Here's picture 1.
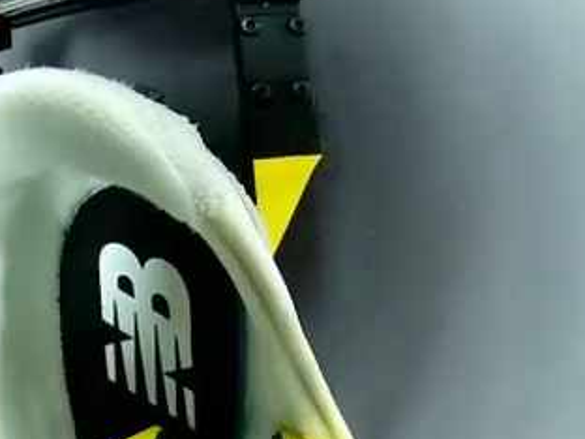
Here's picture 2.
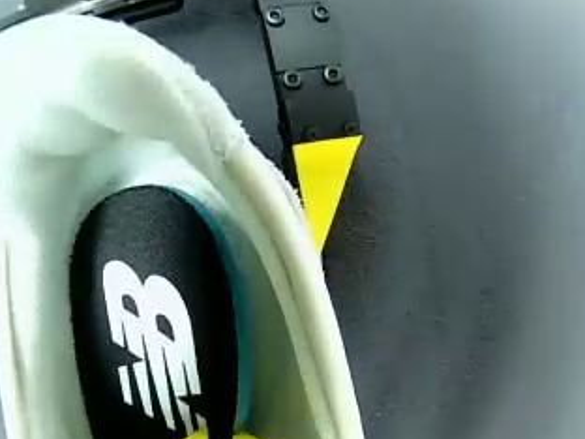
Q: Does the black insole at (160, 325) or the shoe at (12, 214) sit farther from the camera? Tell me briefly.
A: Probably the black insole.
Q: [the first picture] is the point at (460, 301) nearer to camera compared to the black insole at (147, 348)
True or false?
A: False
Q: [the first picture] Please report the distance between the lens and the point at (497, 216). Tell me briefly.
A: The point at (497, 216) sits about 18.0 centimetres away.
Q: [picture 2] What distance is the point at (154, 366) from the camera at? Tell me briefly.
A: It's 10.0 centimetres away.
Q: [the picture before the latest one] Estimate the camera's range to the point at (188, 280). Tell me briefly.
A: Approximately 11.1 centimetres.
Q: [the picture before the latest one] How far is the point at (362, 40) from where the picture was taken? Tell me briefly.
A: I'd estimate 17.5 centimetres.
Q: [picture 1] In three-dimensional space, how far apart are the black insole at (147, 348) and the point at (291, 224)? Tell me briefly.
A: Around 7.7 centimetres.
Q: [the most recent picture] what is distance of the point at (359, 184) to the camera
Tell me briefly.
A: Looks like 15.8 centimetres.
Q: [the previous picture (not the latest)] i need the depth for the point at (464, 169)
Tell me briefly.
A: About 17.9 centimetres.
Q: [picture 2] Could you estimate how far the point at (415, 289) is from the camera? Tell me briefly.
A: It's about 15.1 centimetres away.
